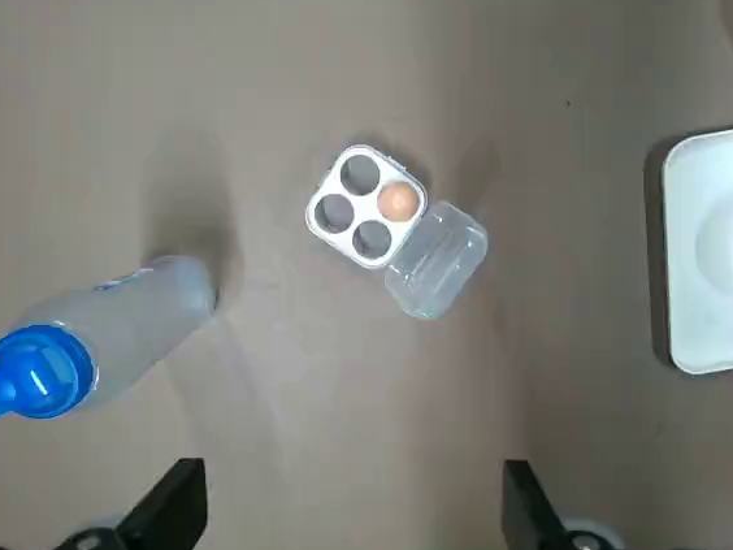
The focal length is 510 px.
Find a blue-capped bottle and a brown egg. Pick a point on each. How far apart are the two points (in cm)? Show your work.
Blue-capped bottle: at (83, 345), depth ≈ 33.8 cm
Brown egg: at (398, 202), depth ≈ 49.0 cm
Offset in the image plane ≈ 25.1 cm
Depth offset = 49.0 - 33.8 = 15.2 cm
Distance = √(offset in the image plane² + depth offset²) = √(25.1² + 15.2²) = 29.3 cm
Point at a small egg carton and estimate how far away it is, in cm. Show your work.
Pixel: (343, 212)
Edge pixels: (338, 249), (396, 163)
Size in the image = √((396 - 338)² + (249 - 163)²) = 104 px
True size ≈ 10.5 cm
Distance from the camera = focal length · true size / size in the image = 510 · 10.5 / 104 = 51.5 cm
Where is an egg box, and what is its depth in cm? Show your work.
Pixel: (380, 221)
Edge pixels: (367, 267), (424, 190)
Size in the image = √((424 - 367)² + (267 - 190)²) = 96 px
True size ≈ 9.8 cm
Distance from the camera = focal length · true size / size in the image = 510 · 9.8 / 96 = 52.1 cm
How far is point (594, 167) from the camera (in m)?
0.536
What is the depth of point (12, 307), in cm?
56.7
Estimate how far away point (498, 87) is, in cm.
51.7
